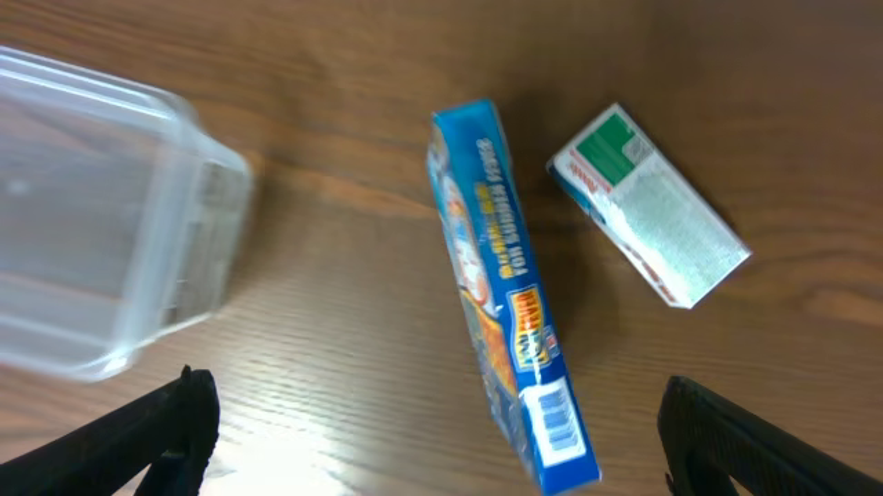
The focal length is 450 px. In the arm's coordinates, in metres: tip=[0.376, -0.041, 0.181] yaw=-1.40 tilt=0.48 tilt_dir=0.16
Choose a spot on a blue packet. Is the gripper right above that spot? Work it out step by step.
Blue packet: at (534, 408)
Going straight down, the gripper lands at: (437, 315)
Gap right in the image: about 0.041 m
Gap up in the image: about -0.028 m
Image right, in the arm's axes = (cos(yaw), sin(yaw)) = (cos(-1.40), sin(-1.40)) = (0.170, -0.985)
Image up, in the arm's axes = (-sin(yaw), cos(yaw)) = (0.985, 0.170)
Move = gap right * image right + gap up * image up = 0.041 * (0.170, -0.985) + (-0.028) * (0.985, 0.170) = (-0.021, -0.045) m
Target = tip + move = (0.376, -0.041) + (-0.021, -0.045) = (0.355, -0.086) m
Length of the move = sqrt((-0.021)^2 + (-0.045)^2) = 0.050 m
Lined up (within 0.02 m)? 0.050 >= 0.02, so no
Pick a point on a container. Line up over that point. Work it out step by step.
Container: at (124, 186)
Going straight down, the gripper lands at: (437, 315)
Gap right in the image: about -0.204 m
Gap up in the image: about 0.083 m
Image right, in the arm's axes = (cos(yaw), sin(yaw)) = (cos(-1.40), sin(-1.40)) = (0.170, -0.985)
Image up, in the arm's axes = (-sin(yaw), cos(yaw)) = (0.985, 0.170)
Move = gap right * image right + gap up * image up = -0.204 * (0.170, -0.985) + 0.083 * (0.985, 0.170) = (0.047, 0.215) m
Target = tip + move = (0.376, -0.041) + (0.047, 0.215) = (0.423, 0.174) m
Length of the move = sqrt(0.047^2 + 0.215^2) = 0.220 m
Lined up already (within 0.02 m)? 0.220 >= 0.02, so no
